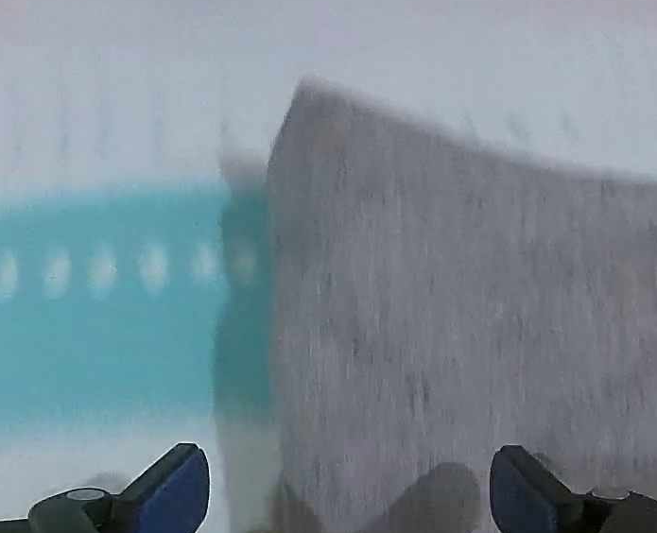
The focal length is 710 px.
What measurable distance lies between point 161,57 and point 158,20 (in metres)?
0.043

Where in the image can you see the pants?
[597,313]

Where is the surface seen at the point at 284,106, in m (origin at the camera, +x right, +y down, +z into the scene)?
(-0.021, -0.076, 0.331)

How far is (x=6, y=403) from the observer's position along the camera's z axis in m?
0.212

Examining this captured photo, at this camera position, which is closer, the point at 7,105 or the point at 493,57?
the point at 7,105

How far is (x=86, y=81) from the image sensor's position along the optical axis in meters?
0.338

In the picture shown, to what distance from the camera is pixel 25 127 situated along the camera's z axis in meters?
0.312

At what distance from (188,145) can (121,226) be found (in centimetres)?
5.6

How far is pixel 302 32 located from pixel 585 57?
167 mm

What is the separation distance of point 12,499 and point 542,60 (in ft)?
1.131

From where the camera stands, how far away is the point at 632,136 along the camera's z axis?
0.338 m

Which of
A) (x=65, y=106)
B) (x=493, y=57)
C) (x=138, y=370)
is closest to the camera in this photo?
(x=138, y=370)

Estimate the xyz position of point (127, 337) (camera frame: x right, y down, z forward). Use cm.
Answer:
(-6.8, 2.4, 23.3)

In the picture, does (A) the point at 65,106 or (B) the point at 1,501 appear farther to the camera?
(A) the point at 65,106

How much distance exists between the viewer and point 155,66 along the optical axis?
350mm

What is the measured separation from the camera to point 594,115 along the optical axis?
347mm

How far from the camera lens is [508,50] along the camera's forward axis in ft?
1.262

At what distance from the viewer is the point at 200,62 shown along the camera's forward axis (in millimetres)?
353
